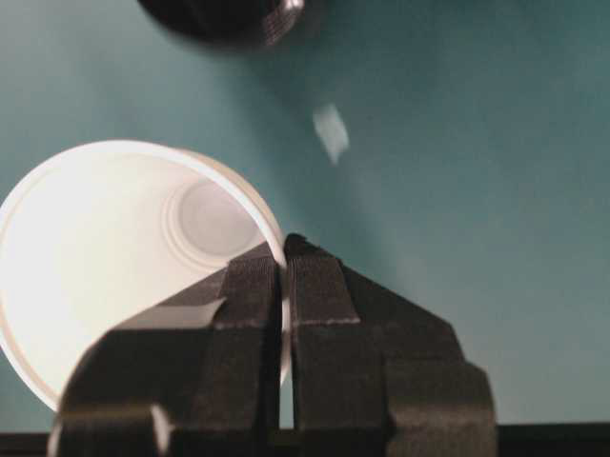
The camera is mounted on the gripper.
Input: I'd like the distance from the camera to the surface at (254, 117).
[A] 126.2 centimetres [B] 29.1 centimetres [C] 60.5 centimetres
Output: B
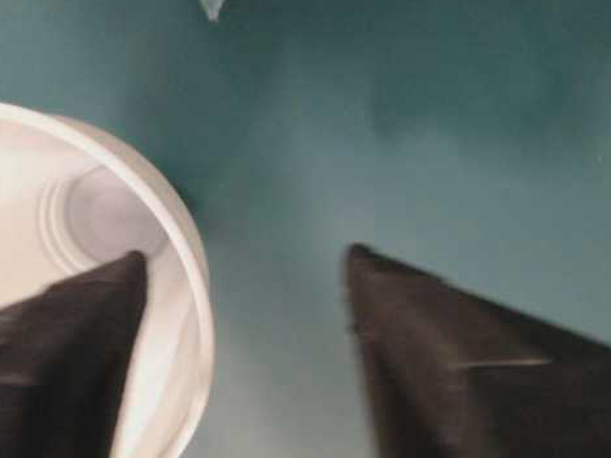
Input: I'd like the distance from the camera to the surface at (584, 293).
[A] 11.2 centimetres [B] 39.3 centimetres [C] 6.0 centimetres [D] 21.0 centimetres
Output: D
